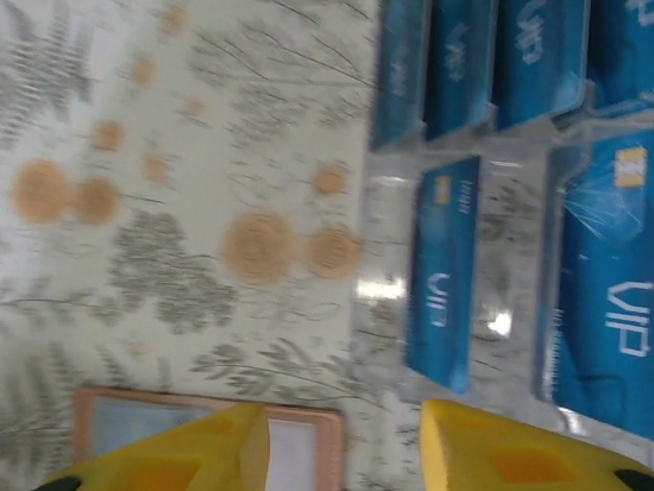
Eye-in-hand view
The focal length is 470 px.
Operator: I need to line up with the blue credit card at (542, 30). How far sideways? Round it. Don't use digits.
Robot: right seven centimetres
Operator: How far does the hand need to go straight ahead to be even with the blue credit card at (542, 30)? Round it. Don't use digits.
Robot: ten centimetres
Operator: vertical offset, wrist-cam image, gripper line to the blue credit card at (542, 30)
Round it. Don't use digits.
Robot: up seven centimetres
